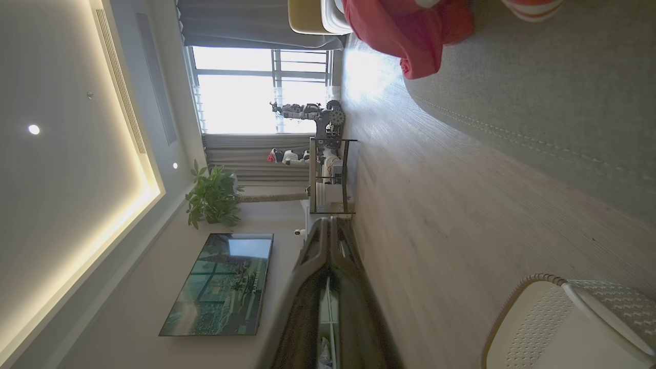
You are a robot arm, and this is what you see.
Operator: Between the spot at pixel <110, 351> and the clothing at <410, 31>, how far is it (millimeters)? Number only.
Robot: 2901
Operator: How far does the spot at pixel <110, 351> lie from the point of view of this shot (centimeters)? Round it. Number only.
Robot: 196
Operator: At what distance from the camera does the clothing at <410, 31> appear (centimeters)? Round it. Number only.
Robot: 26
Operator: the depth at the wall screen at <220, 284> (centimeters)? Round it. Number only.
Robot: 236
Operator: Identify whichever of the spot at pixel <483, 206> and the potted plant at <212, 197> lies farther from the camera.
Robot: potted plant at <212, 197>
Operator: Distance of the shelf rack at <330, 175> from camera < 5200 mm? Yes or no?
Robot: Yes
